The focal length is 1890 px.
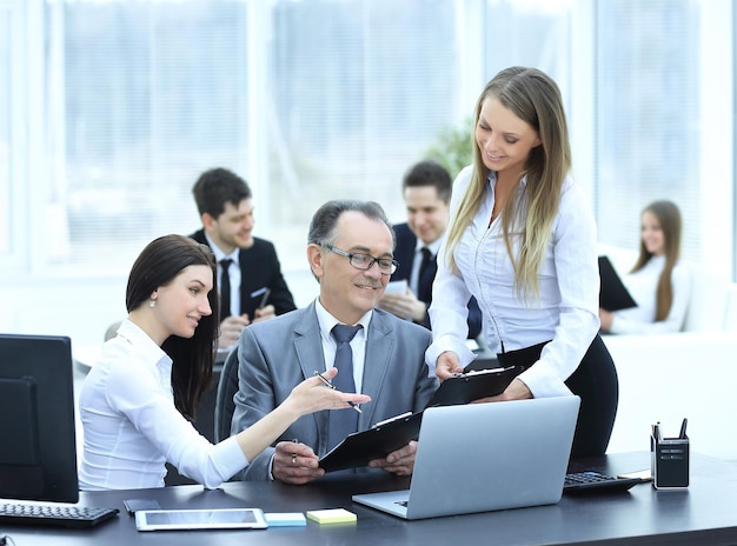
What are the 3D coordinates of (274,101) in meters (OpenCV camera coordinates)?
(-0.66, -1.22, 13.42)

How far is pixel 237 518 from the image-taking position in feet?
12.4

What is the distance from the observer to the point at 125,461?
4506 millimetres

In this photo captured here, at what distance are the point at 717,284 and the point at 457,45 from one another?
4.47 meters

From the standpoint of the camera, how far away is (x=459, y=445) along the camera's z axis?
3773 mm

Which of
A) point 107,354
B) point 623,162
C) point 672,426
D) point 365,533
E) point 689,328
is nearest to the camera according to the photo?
point 365,533

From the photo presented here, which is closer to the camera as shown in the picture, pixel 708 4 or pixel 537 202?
pixel 537 202

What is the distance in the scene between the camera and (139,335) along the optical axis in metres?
4.61

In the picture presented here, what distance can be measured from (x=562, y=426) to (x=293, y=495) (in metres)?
0.61

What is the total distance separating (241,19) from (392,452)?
9.09 meters

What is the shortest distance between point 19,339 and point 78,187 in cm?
948

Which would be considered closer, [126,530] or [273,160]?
[126,530]

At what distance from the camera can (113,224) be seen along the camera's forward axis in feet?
43.0

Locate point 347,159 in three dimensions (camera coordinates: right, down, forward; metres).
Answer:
(-0.15, -0.83, 13.75)

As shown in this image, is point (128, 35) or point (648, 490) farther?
point (128, 35)

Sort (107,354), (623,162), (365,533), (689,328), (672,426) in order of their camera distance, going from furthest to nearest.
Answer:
(623,162) → (689,328) → (672,426) → (107,354) → (365,533)

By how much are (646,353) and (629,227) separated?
385 cm

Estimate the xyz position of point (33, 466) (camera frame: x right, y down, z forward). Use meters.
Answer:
(-0.65, 0.38, 3.70)

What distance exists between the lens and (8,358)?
3658 mm

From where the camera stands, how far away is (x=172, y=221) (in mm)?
13249

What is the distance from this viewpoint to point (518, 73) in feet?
15.7

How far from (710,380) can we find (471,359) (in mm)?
3988

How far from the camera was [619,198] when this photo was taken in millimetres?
12564
